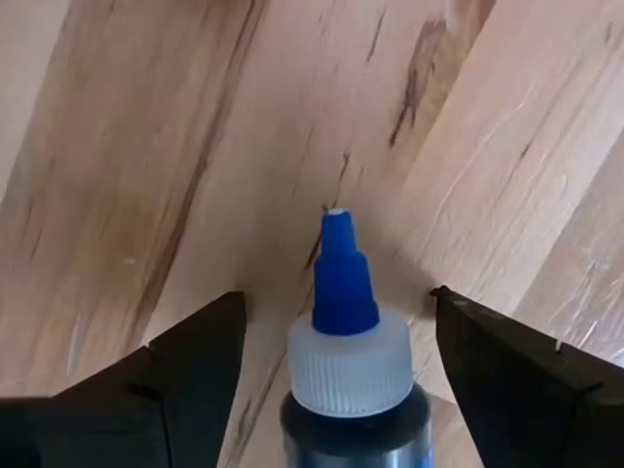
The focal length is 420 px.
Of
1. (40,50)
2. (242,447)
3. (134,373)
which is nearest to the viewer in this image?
(134,373)

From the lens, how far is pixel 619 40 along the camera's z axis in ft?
0.327

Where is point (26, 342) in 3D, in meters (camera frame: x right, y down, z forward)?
(-0.073, 0.028, 0.105)

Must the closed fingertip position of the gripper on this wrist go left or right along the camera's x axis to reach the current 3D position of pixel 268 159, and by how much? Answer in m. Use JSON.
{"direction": "left", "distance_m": 0.019}

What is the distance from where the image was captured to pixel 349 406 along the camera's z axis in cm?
8.6

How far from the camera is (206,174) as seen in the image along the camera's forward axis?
0.327 ft

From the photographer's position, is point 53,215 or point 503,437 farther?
point 53,215

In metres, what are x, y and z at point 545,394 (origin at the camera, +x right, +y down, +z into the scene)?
(0.036, 0.025, 0.066)

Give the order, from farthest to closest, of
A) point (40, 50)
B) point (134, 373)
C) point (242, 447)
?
point (242, 447)
point (40, 50)
point (134, 373)

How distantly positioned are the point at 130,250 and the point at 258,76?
0.052 meters

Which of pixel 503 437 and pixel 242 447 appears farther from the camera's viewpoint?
pixel 242 447

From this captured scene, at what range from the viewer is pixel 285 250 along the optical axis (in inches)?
4.09

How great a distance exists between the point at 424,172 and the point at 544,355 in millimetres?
49

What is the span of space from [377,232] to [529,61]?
0.176ft

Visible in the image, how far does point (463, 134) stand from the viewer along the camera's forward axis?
10.2 centimetres

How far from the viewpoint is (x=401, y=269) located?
0.351ft

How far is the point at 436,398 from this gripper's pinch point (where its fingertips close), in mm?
36

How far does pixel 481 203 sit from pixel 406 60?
0.039 meters

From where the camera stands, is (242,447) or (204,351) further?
(242,447)

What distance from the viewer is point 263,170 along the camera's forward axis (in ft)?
0.329

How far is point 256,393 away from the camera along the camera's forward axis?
11.1 centimetres

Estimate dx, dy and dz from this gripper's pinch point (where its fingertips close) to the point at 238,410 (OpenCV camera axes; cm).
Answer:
(-2.8, 2.8, 0.2)

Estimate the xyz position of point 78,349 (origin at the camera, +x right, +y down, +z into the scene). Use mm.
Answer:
(-60, 29, 106)

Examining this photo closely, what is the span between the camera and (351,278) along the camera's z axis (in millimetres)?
95

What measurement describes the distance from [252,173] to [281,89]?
21 mm

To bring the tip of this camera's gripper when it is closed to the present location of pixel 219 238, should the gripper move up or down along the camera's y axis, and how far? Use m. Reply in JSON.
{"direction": "up", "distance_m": 0.018}
